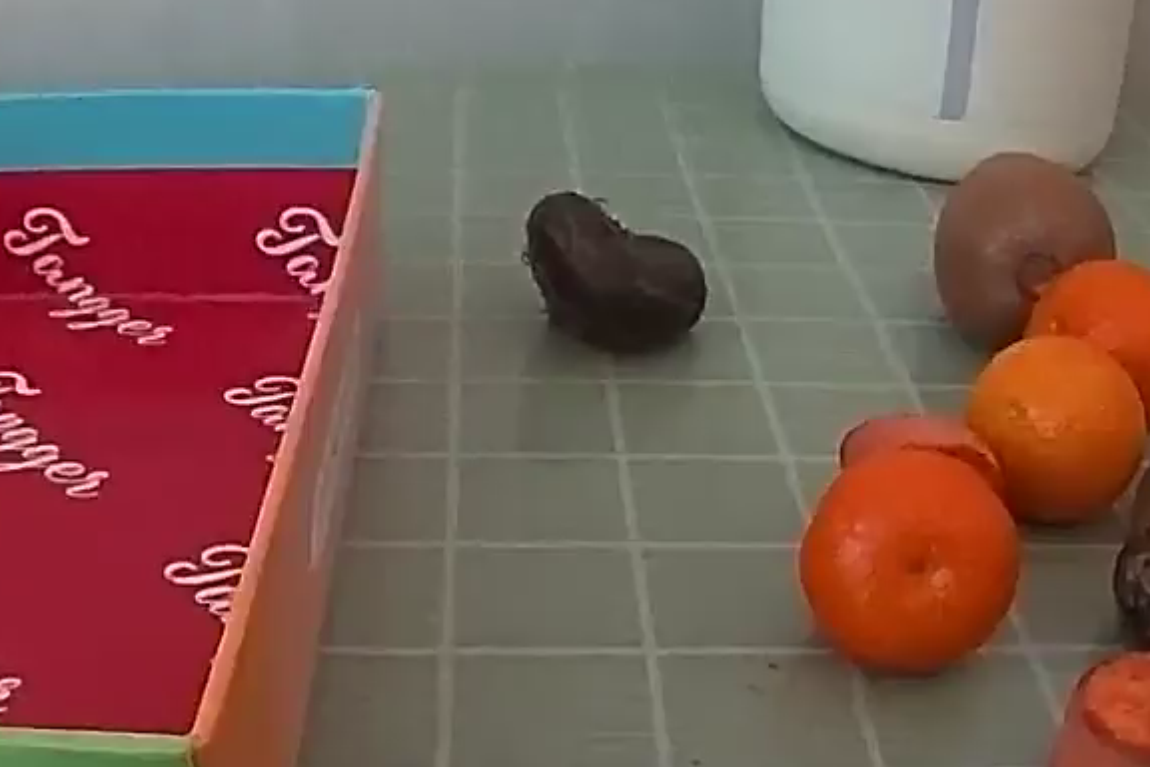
Prompt: is the orange fruit at (911,540) over 0.1 metres wide
Yes or no?
Response: no

Prompt: Between the kiwi at (1021,216) and the orange fruit at (911,540), how far is it?
Response: 0.135 metres

